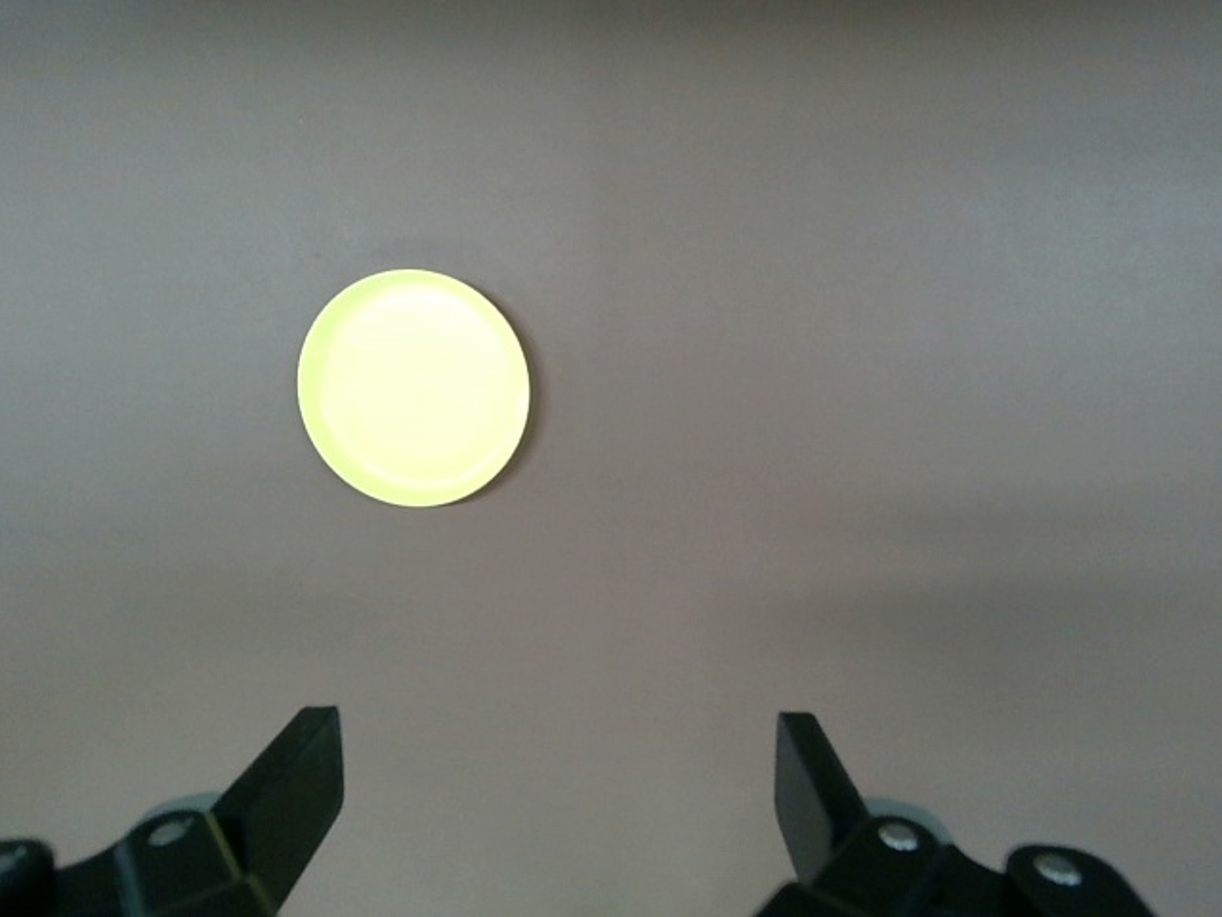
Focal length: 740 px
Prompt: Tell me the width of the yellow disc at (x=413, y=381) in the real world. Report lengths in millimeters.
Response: The yellow disc at (x=413, y=381): about 184 mm.

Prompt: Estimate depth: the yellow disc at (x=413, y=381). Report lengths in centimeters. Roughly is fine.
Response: 59 cm or so.

